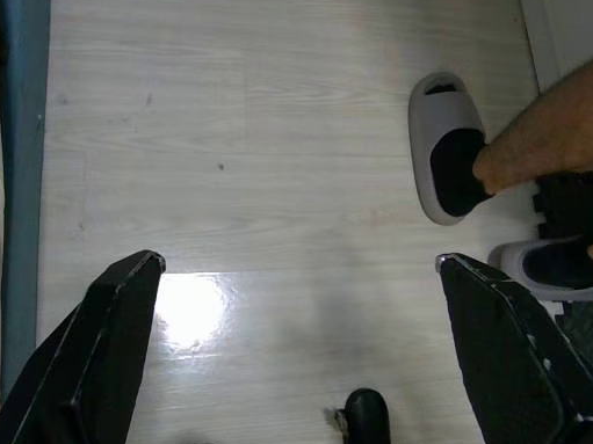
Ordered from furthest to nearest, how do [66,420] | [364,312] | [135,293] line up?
[364,312]
[135,293]
[66,420]

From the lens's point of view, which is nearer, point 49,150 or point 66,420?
point 66,420

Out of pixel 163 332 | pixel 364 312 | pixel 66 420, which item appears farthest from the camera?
pixel 364 312

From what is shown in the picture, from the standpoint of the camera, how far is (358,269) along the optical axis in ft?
2.50

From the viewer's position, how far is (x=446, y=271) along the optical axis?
113mm

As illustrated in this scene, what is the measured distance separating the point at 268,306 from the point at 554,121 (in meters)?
0.45

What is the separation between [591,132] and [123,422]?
0.59 metres

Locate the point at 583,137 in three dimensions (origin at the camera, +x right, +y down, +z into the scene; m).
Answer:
(0.322, -0.096, 0.542)

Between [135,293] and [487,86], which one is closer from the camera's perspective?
[135,293]

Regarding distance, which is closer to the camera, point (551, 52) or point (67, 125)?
point (67, 125)

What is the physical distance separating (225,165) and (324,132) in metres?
0.18

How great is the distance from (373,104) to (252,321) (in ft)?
1.40

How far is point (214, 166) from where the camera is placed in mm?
732

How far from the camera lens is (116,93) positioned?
27.97 inches

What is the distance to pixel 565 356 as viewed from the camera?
0.243ft

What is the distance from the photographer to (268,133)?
76.6 centimetres

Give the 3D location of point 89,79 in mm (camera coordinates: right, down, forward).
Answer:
(-319, -220, 703)

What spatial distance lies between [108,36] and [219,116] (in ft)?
0.71

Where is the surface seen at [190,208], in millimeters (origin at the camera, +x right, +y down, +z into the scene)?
(-161, -21, 711)

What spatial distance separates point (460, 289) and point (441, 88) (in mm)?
801

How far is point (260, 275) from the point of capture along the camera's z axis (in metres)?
0.72

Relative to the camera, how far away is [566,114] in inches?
21.54

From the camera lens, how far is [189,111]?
738 mm
